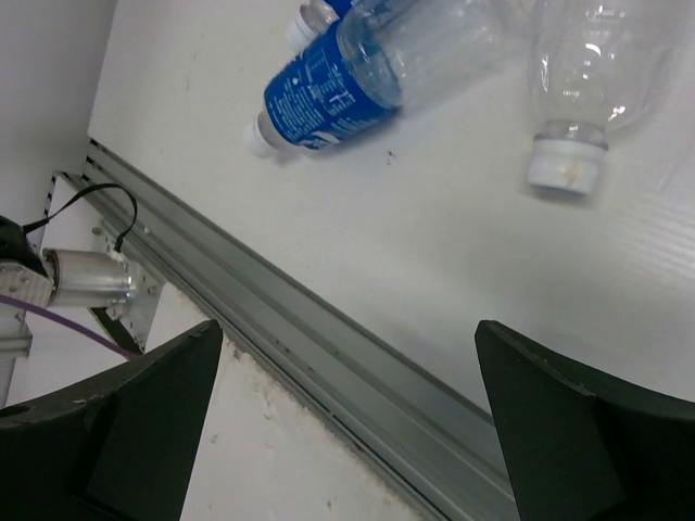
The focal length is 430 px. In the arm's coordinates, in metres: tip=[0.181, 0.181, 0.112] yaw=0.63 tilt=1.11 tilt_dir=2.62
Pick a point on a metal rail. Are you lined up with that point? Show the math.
Metal rail: pixel (420, 434)
Where the gripper would land, going straight down: (486, 323)
Error right in the picture ≈ -0.046 m
Error up in the picture ≈ -0.069 m
Picture right, in the arm's axes = (cos(yaw), sin(yaw)) = (cos(0.63), sin(0.63)) = (0.808, 0.589)
Picture up, in the arm's axes = (-sin(yaw), cos(yaw)) = (-0.589, 0.808)
Move = error right × picture right + error up × picture up = -0.046 × (0.808, 0.589) + (-0.069) × (-0.589, 0.808) = (0.003, -0.083) m
Goal = tip + move = (0.181, 0.181) + (0.003, -0.083) = (0.184, 0.098) m
Length of the move = √(0.003² + (-0.083)²) = 0.083 m
Lined up (within 0.02 m)? 0.083 ≥ 0.02, so no
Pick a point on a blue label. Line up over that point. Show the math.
Blue label: pixel (317, 105)
Where the gripper would land, going straight down: (486, 323)
Error right in the picture ≈ -0.077 m
Error up in the picture ≈ 0.134 m
Picture right, in the arm's axes = (cos(yaw), sin(yaw)) = (cos(0.63), sin(0.63)) = (0.808, 0.589)
Picture up, in the arm's axes = (-sin(yaw), cos(yaw)) = (-0.589, 0.808)
Move = error right × picture right + error up × picture up = -0.077 × (0.808, 0.589) + 0.134 × (-0.589, 0.808) = (-0.141, 0.063) m
Goal = tip + move = (0.181, 0.181) + (-0.141, 0.063) = (0.040, 0.244) m
Length of the move = √((-0.141)² + 0.063²) = 0.154 m
Lined up before moving (within 0.02 m)? 0.154 ≥ 0.02, so no
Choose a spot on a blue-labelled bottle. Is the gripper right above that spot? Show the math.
Blue-labelled bottle: pixel (394, 54)
Where the gripper would land, going straight down: (486, 323)
Error right in the picture ≈ -0.054 m
Error up in the picture ≈ 0.185 m
Picture right, in the arm's axes = (cos(yaw), sin(yaw)) = (cos(0.63), sin(0.63)) = (0.808, 0.589)
Picture up, in the arm's axes = (-sin(yaw), cos(yaw)) = (-0.589, 0.808)
Move = error right × picture right + error up × picture up = -0.054 × (0.808, 0.589) + 0.185 × (-0.589, 0.808) = (-0.153, 0.118) m
Goal = tip + move = (0.181, 0.181) + (-0.153, 0.118) = (0.028, 0.299) m
Length of the move = √((-0.153)² + 0.118²) = 0.193 m
Lined up (within 0.02 m)? 0.193 ≥ 0.02, so no
